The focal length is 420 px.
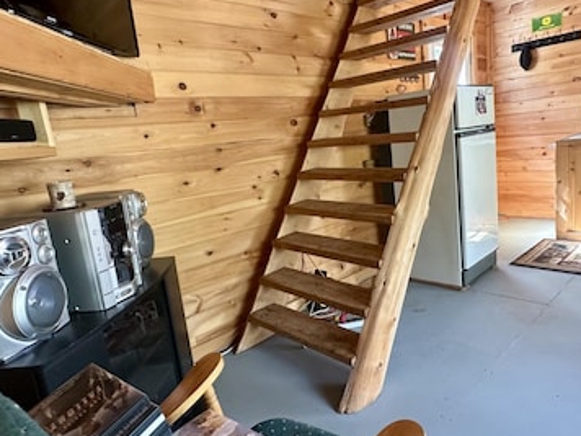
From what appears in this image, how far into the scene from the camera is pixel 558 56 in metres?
4.26

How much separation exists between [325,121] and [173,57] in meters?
1.04

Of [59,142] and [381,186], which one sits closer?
[59,142]

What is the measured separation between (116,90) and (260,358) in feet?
5.27

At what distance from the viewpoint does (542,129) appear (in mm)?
4544

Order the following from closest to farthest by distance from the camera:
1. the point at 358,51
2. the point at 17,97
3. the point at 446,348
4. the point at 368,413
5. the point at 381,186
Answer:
the point at 17,97
the point at 368,413
the point at 446,348
the point at 358,51
the point at 381,186

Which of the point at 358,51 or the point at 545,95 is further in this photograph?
the point at 545,95

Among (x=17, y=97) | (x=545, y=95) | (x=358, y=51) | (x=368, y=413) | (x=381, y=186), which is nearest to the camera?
(x=17, y=97)

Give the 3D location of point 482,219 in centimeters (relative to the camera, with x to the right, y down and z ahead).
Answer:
(148, 1, 307)

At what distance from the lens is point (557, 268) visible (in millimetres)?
3122

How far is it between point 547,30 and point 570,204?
2.03 m

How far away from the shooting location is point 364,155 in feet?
10.4

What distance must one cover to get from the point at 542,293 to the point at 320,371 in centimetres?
169

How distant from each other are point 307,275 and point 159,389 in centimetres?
106

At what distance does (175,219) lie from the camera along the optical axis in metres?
2.28

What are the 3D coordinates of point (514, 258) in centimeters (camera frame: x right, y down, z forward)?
(196, 35, 346)

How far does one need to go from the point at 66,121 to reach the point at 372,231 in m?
2.19

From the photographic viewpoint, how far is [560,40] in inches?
165

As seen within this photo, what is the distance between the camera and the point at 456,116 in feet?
9.09

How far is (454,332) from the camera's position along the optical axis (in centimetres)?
239

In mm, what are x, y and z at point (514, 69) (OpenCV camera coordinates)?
(2646, -1736, 4649)

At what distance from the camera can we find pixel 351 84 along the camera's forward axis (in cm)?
264
